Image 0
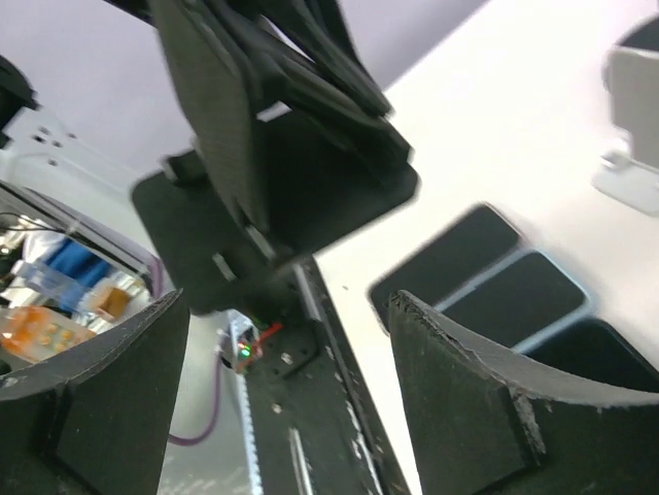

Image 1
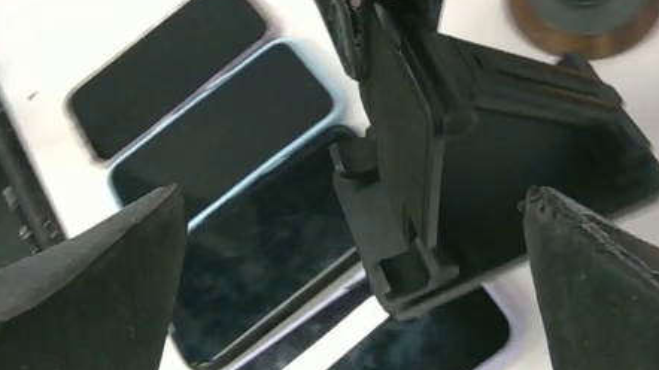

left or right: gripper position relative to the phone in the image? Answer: right
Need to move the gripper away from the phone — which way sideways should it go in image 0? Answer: left
